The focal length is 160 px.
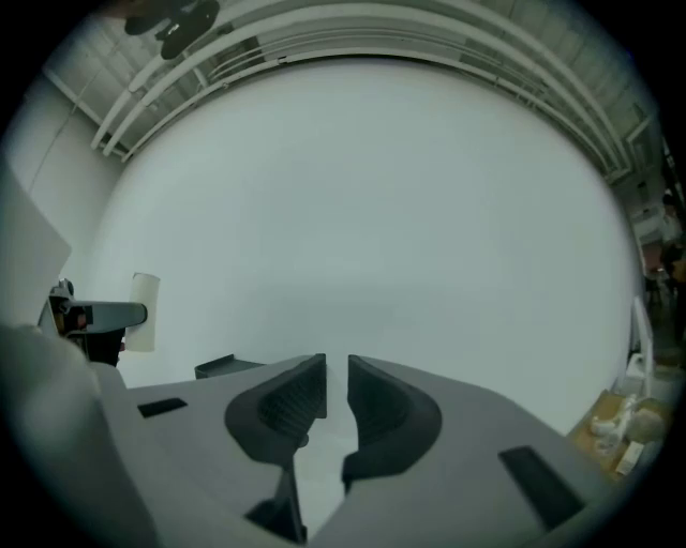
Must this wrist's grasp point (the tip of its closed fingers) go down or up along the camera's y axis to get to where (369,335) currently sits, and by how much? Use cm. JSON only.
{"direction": "down", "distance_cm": 4.1}

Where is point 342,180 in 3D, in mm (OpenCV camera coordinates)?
(-1, -172, 275)

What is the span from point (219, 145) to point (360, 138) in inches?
14.33

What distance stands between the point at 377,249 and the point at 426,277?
0.091 metres

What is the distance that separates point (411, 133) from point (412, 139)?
27 mm

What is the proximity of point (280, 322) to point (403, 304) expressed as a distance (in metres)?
0.197

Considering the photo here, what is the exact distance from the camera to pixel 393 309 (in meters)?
0.239

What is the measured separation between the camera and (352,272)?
0.835 feet

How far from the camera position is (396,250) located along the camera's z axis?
25.9 centimetres

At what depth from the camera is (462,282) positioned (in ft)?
0.789

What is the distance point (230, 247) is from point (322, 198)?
18.8 centimetres

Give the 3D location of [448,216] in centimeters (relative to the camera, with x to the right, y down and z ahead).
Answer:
(20.2, -10.9, 26.9)

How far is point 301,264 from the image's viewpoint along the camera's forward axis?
26.0 centimetres

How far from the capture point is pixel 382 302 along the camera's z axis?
0.797 ft

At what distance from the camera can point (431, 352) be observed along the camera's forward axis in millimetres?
222

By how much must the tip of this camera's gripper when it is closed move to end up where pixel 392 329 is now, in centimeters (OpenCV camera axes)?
(8.3, 3.2, 12.7)

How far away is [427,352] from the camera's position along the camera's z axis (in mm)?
223

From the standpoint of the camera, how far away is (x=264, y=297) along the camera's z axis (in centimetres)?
25.5

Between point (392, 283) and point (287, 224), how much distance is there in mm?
201

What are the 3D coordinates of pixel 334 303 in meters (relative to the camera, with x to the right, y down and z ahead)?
(-0.012, 0.046, 0.247)

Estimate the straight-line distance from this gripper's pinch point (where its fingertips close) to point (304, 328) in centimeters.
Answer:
14.9

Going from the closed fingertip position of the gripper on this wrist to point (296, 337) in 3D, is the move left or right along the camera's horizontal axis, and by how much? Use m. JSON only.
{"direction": "left", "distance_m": 0.066}
